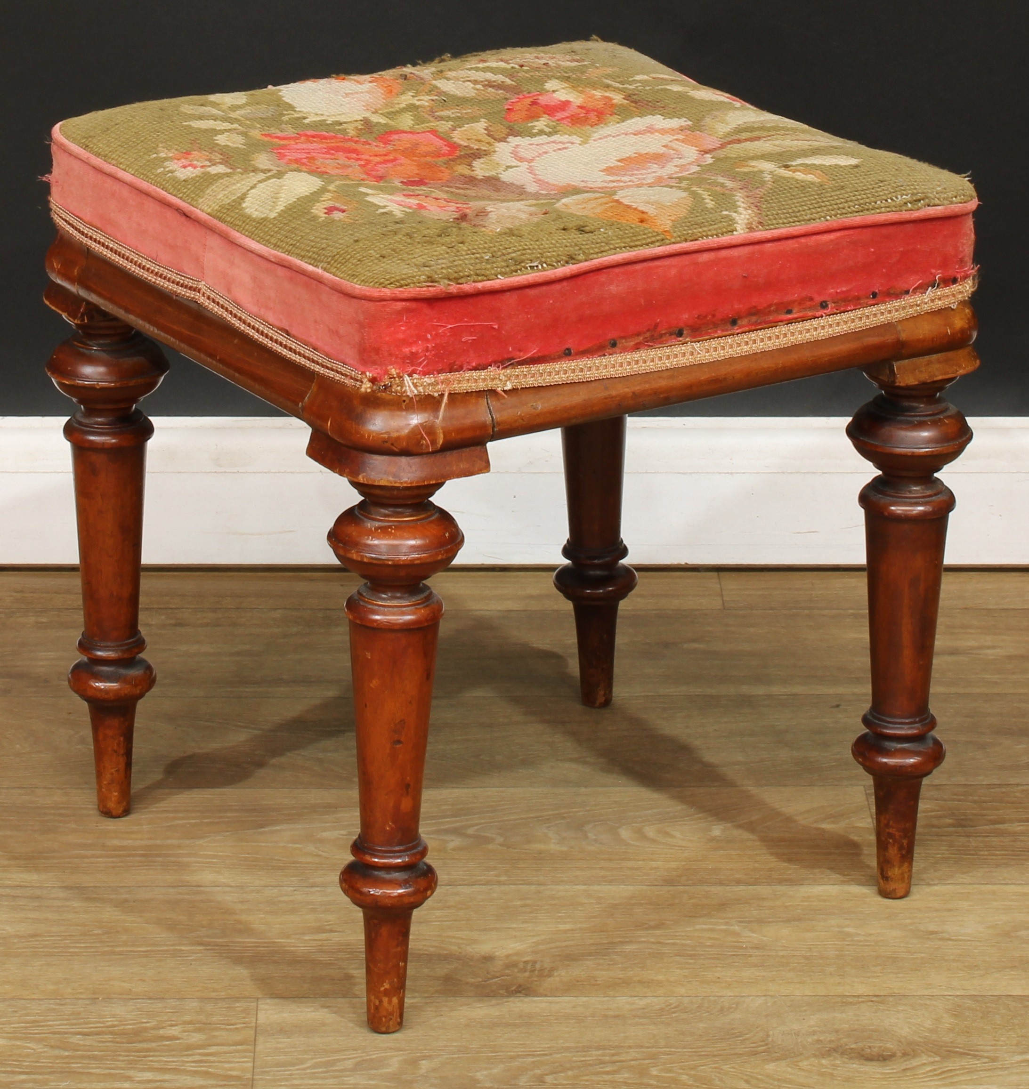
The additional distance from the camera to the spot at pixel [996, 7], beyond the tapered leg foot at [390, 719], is 0.64m.
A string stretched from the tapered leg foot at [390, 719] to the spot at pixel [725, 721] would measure 0.52m.
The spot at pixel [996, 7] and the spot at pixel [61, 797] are 1.02m apart.
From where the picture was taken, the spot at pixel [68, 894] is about 1.58m away.
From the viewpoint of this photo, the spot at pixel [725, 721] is 1.83m away.
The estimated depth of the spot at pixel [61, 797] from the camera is 1.70m.
